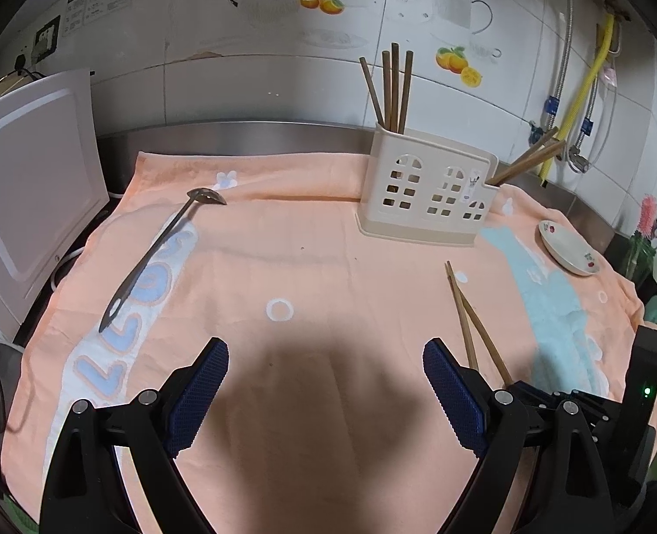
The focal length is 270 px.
How far is it from pixel column 480, row 262 over to pixel column 160, row 365, in metres? Tell me briefly.

Looks like 0.413m.

How much more depth does pixel column 450, row 227 have than pixel column 160, row 365, in metres? Answer in a sentence.

That's about 0.175m.

Estimate the camera's range to pixel column 371, row 172. Report lengths in metres. Answer in a sentence.

Its depth is about 0.324m.

In this picture, how far from the camera is pixel column 256, row 410, in metres? Tell me briefly.

Approximately 0.171m.

